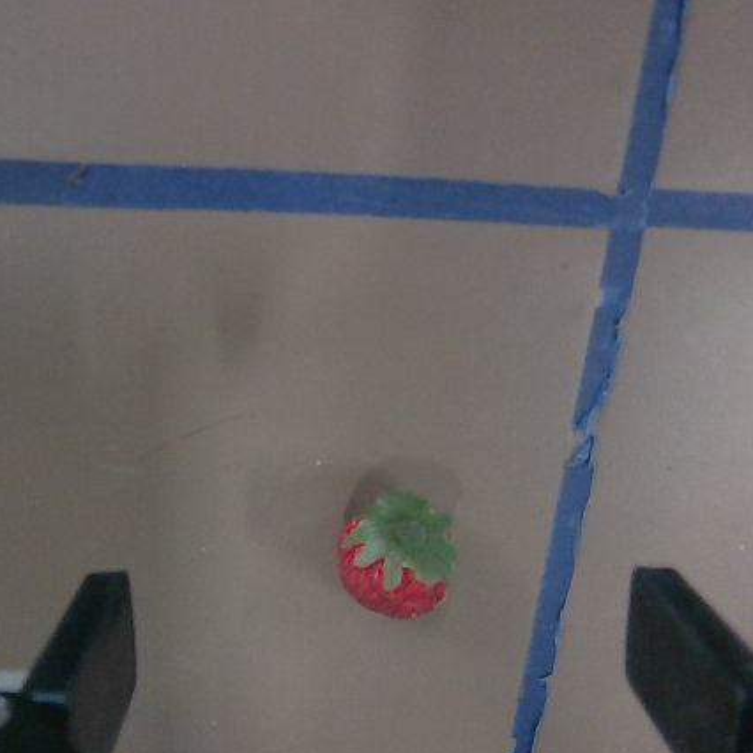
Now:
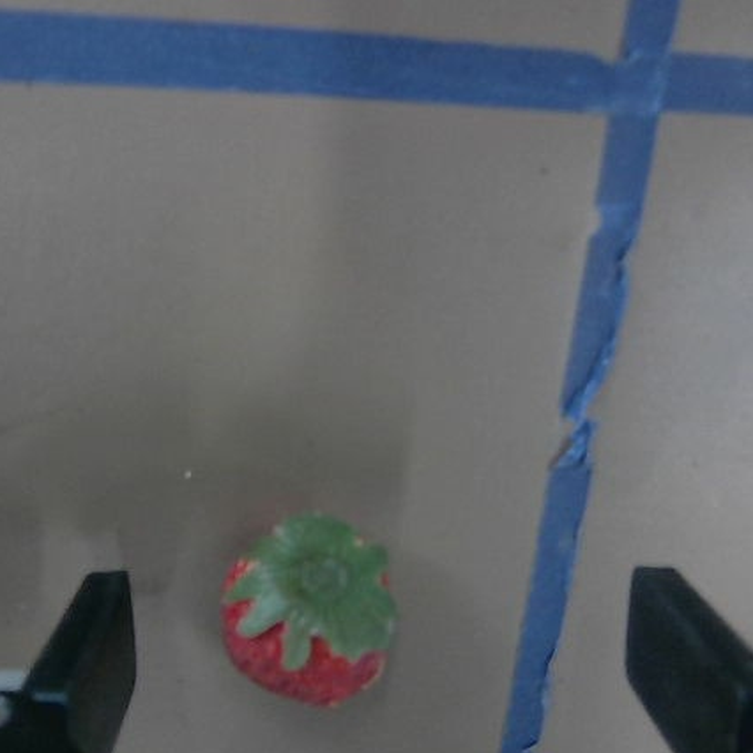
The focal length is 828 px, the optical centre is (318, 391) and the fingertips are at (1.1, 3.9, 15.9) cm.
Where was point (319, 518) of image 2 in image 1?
[406, 494]
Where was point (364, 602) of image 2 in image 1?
[437, 549]
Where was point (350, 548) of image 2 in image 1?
[427, 514]
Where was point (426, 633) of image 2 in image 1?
[472, 584]
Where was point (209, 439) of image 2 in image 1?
[333, 439]
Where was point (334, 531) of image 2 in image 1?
[417, 502]
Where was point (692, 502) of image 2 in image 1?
[667, 496]
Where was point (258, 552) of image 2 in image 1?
[367, 514]
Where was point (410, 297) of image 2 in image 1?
[473, 347]
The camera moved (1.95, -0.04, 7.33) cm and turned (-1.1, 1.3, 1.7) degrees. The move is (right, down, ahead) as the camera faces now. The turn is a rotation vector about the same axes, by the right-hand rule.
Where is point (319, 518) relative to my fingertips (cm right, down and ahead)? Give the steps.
In image 1: (406, 494)
Lens distortion: small
Corrected for the turn = (406, 494) rotated by (1.1, -1.3, -1.7) degrees = (390, 475)
Shift in x = 390 - 319 = 71 px
Pixels from centre = 390 - 318 = 72 px
Depth = (focal length * move right - pixels from centre * move ahead) / shift = (828 * 1.95 - 72 * 7.33) / 71 = (1614.6 - 527.76) / 71 = 1086.84 / 71 = 15.3 cm
Right of the camera = (x - centre x) * depth / focal length = (319 - 318) * 15.3 / 828 = 0.0 cm
Down from the camera = (y - centre y) * depth / focal length = (518 - 391) * 15.3 / 828 = 2.3 cm
From the fingertips = (right, down, depth) - fingertips = (0.0, 2.3, 15.3) - (1.1, 3.9, 15.9) = (-1.1, -1.6, -0.6) cm
Would closing now pinch that exact spot? maybe
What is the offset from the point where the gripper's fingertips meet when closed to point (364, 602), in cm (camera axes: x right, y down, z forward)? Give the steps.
In image 1: (437, 549)
Lens distortion: small
Corrected for the turn = (437, 549) rotated by (1.1, -1.3, -1.7) degrees = (422, 529)
Shift in y = 529 - 602 = -73 px
Pixels from centre = 529 - 391 = 138 px
Depth = (focal length * move down - pixels from centre * move ahead) / shift = (828 * (-0.04) - 138 * 7.33) / (-73) = (-33.12 - 1011.54) / (-73) = -1044.66 / (-73) = 14.3 cm
Right of the camera = (x - centre x) * depth / focal length = (364 - 318) * 14.3 / 828 = 0.8 cm
Down from the camera = (y - centre y) * depth / focal length = (602 - 391) * 14.3 / 828 = 3.6 cm
From the fingertips = (right, down, depth) - fingertips = (0.8, 3.6, 14.3) - (1.1, 3.9, 15.9) = (-0.3, -0.3, -1.6) cm
Would closing now pinch that exact spot? yes
